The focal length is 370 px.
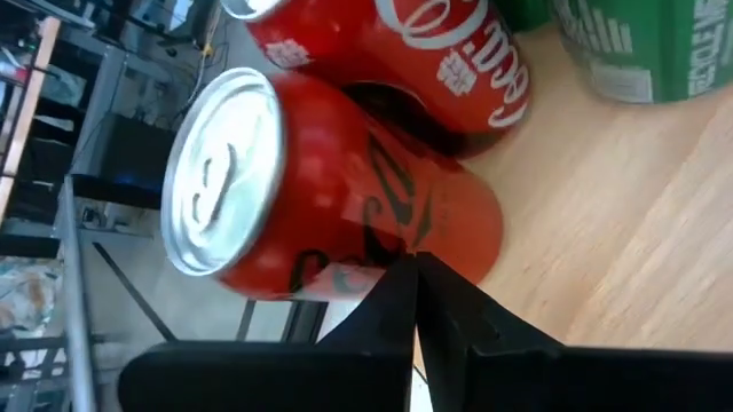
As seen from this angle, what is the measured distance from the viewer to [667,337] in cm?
12.2

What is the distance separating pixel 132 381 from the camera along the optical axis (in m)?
0.036

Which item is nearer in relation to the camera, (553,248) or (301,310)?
(553,248)

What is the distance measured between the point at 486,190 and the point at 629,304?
0.220 ft

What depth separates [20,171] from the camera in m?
1.398

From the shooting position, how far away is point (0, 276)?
163.2 cm

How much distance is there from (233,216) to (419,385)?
5.34 inches

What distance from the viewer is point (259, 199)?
9.0 centimetres

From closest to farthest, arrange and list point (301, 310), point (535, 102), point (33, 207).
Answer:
point (535, 102)
point (301, 310)
point (33, 207)

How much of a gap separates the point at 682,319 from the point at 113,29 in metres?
2.161

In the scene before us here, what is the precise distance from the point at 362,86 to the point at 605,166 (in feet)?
0.326

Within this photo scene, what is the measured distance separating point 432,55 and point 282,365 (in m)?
0.106

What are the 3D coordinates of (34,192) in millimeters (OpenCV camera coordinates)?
(-1362, -69, 1492)

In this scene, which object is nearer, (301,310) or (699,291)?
(699,291)

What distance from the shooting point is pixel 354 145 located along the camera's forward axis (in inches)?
3.99

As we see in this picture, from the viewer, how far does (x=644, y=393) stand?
35mm

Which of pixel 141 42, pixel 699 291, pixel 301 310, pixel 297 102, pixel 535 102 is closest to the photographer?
pixel 297 102

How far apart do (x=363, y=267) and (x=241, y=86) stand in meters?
0.063

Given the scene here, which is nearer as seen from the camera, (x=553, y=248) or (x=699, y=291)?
(x=699, y=291)

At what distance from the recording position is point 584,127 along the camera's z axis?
15.1 cm

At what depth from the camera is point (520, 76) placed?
155 mm

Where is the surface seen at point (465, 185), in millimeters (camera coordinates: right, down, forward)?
(38, -9, 147)

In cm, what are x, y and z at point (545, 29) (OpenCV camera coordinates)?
(8.1, -8.3, 16.9)
